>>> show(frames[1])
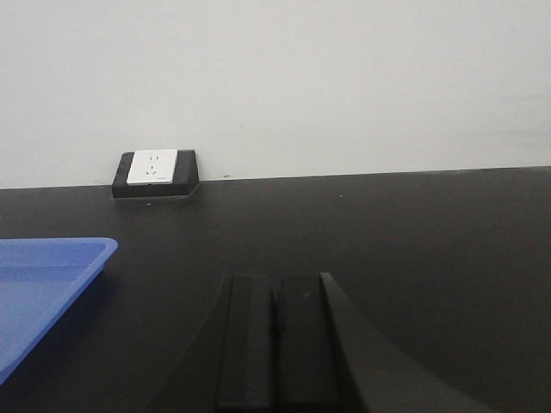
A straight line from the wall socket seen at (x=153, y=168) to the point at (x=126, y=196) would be 3.0 in long.
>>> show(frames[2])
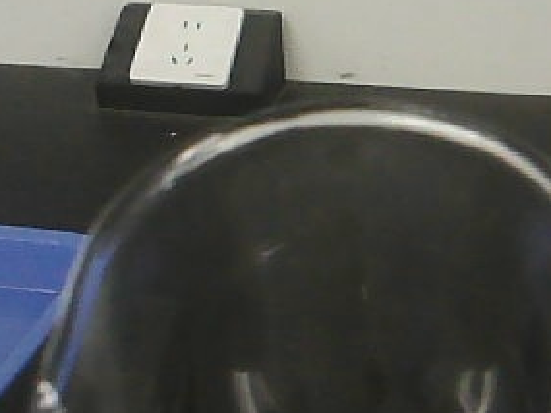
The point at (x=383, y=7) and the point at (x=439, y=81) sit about 3.4 in from each other.
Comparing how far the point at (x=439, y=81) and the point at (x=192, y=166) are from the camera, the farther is the point at (x=439, y=81).
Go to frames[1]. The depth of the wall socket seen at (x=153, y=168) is 32.7 in.
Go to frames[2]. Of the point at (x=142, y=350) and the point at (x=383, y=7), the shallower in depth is the point at (x=142, y=350).
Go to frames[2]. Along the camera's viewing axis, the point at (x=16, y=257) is 23.1 in out.
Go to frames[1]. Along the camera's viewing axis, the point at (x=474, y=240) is 21.9 in out.
